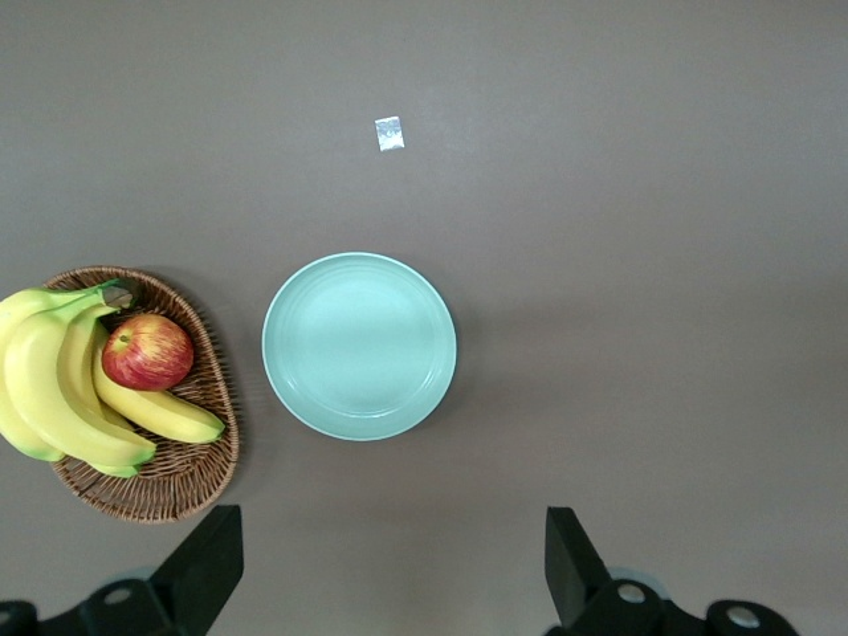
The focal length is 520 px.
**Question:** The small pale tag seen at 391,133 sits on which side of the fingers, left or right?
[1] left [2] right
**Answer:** 1

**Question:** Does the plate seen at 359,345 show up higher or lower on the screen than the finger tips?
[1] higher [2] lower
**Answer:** 1

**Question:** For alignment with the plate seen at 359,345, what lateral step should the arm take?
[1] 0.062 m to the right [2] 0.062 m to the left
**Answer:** 2

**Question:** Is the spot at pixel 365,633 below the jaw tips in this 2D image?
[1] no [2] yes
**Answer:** 2

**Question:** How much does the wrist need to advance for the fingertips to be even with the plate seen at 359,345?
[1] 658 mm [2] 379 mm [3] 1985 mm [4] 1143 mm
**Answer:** 2

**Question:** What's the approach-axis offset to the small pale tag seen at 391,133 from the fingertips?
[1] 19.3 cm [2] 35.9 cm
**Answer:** 2

